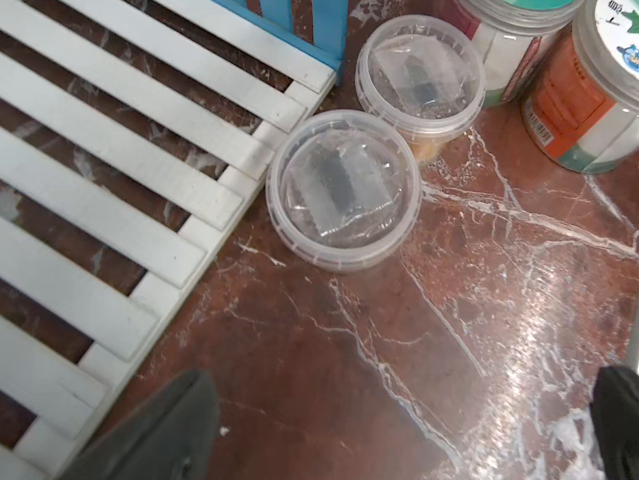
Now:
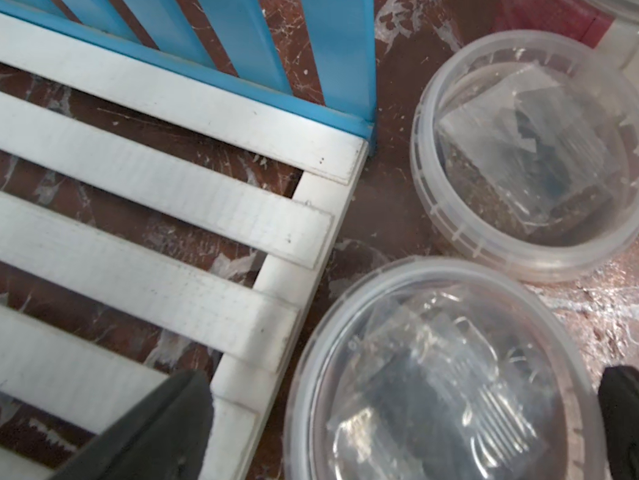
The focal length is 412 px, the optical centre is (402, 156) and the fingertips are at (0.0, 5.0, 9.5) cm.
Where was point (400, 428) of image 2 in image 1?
[324, 181]
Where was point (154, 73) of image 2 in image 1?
[208, 3]
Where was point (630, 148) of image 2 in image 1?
[474, 89]
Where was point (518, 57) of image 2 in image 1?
[426, 32]
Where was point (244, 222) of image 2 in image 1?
[252, 99]
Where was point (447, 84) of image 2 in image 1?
[383, 37]
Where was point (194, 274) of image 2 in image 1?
[218, 120]
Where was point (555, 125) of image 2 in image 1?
[436, 69]
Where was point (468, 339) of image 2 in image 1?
[367, 153]
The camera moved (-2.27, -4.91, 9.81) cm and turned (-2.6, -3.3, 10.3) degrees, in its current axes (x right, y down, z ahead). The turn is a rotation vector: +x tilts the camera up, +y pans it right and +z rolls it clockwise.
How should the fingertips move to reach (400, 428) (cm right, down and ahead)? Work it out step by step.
Same point in image 1: (324, 181)
Lens distortion: small
With the camera's turn undone = (324, 181) rotated by (2.6, 3.3, -10.3) degrees = (352, 174)
Parallax in y = 174 - 428 = -254 px
Pixels from centre = 174 - 156 = 18 px
Depth = (focal length × move down - pixels from centre × move ahead) / parallax = (412 × (-4.91) - 18 × 9.81) / (-254) = (-2022.92 - 176.58) / (-254) = -2199.5 / (-254) = 8.7 cm
Right of the camera ≈ -0.1 cm
Down from the camera ≈ 5.4 cm
Offset = (right, down, depth) - fingertips = (-0.1, 5.4, 8.7) - (0.0, 5.0, 9.5) = (-0.1, 0.4, -0.8) cm
Between the fingers? yes
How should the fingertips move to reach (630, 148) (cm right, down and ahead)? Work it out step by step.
Same point in image 1: (474, 89)
Lens distortion: small
With the camera's turn undone = (474, 89) rotated by (2.6, 3.3, -10.3) degrees = (484, 55)
Parallax in x = 484 - 630 = -146 px
Pixels from centre = 484 - 402 = 82 px
Depth = (focal length × move right - pixels from centre × move ahead) / parallax = (412 × (-2.27) - 82 × 9.81) / (-146) = (-935.24 - 804.42) / (-146) = -1739.66 / (-146) = 11.9 cm
Right of the camera = (x - centre x) × depth / focal length = (630 - 402) × 11.9 / 412 = 6.6 cm
Down from the camera = (y - centre y) × depth / focal length = (148 - 156) × 11.9 / 412 = -0.2 cm
Offset = (right, down, depth) - fingertips = (6.6, -0.2, 11.9) - (0.0, 5.0, 9.5) = (6.6, -5.2, 2.4) cm
Between the fingers? no
